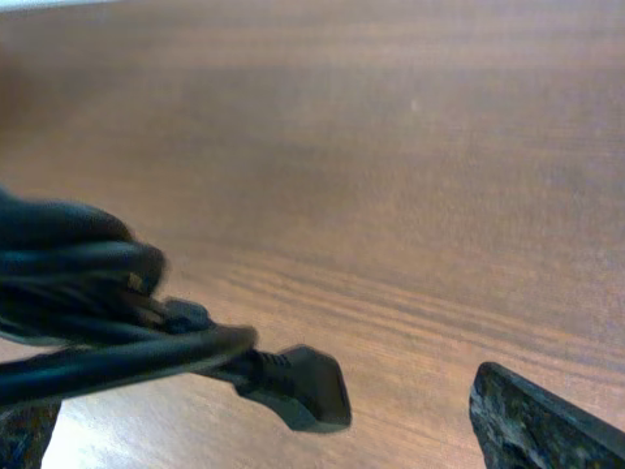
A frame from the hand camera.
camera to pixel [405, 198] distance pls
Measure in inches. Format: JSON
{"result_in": 15.7}
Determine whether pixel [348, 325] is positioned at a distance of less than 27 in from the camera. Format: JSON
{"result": true}
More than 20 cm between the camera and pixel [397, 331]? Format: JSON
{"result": true}
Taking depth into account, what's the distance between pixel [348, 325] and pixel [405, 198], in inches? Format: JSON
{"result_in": 5.0}
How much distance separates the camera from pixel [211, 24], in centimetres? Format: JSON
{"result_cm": 56.9}
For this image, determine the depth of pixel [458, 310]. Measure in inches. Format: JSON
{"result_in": 13.8}
